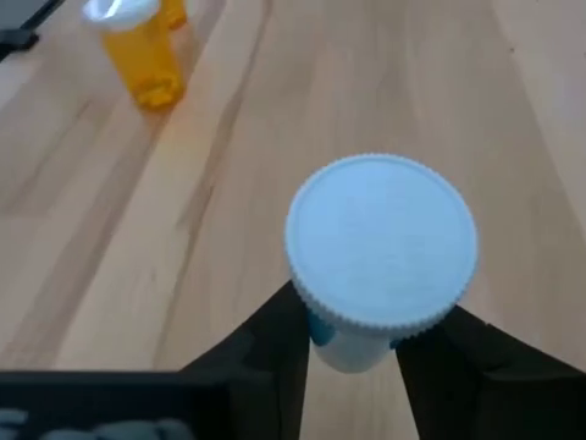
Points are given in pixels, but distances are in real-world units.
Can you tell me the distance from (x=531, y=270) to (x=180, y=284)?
16.1 cm

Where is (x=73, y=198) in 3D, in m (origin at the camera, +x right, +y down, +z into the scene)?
(-0.128, -0.013, 0.236)

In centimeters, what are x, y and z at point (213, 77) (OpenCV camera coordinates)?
(-6.0, -10.7, 29.9)

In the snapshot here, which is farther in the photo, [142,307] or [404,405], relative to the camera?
[142,307]

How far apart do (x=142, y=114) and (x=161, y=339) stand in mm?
172

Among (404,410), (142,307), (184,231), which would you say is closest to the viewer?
(404,410)

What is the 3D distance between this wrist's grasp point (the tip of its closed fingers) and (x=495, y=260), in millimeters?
102

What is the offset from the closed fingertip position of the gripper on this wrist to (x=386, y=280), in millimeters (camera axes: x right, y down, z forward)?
(-3, -11, -59)

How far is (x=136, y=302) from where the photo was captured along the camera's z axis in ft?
0.615

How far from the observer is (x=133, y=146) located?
26.0cm

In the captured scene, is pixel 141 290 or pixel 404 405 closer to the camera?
pixel 404 405

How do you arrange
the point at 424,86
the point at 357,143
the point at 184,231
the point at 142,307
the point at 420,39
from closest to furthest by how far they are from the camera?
the point at 142,307 < the point at 184,231 < the point at 357,143 < the point at 424,86 < the point at 420,39

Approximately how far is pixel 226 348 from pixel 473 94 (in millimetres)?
247

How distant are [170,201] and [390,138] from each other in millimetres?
133

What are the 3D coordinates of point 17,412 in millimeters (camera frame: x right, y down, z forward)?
(-25, 17, 36)

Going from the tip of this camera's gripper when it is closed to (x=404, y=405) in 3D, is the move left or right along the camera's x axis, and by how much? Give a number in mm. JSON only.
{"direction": "right", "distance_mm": 26}

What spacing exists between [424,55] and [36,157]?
0.909ft

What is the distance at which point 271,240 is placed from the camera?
0.200 m

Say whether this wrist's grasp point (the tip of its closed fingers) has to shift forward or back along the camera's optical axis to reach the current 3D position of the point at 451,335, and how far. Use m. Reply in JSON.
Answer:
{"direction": "back", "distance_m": 0.041}

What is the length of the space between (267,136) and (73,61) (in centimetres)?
20.9

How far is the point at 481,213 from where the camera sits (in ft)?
0.632

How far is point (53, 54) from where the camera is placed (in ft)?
1.159

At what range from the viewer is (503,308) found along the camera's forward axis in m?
0.162

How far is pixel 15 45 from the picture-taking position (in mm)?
360

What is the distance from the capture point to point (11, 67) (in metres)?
0.348

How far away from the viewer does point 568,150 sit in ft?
0.691

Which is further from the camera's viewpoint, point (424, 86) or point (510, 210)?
point (424, 86)
